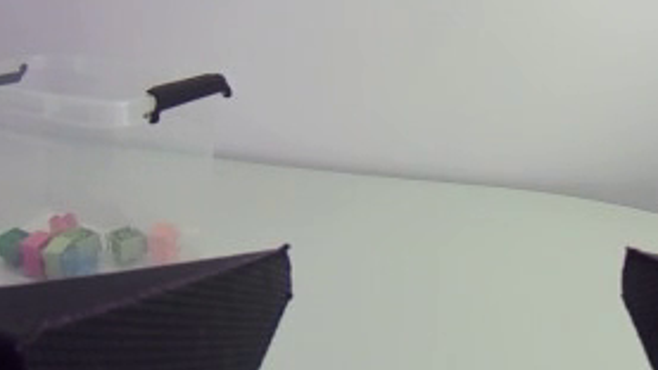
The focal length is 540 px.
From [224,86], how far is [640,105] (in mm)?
606

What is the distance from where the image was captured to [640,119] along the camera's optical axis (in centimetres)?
70.9

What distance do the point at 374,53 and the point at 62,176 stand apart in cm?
49.6

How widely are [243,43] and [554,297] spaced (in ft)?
1.83

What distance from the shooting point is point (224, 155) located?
0.85 meters

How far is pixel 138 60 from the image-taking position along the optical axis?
2.695 ft

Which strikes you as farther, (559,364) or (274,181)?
(274,181)

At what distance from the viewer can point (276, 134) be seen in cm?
82.0

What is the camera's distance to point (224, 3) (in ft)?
2.51

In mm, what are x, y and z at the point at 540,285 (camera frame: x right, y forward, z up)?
(200, 490, -102)

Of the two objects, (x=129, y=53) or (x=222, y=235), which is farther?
(x=129, y=53)

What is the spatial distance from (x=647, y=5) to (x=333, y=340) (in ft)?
2.09

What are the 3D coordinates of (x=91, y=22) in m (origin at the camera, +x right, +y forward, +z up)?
(-0.411, 0.817, 0.252)

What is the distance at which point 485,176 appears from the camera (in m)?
0.78

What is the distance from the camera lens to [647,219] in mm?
642

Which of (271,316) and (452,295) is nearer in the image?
(271,316)

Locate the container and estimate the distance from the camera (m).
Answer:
(60, 117), 0.351 m

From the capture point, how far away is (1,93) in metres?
0.37
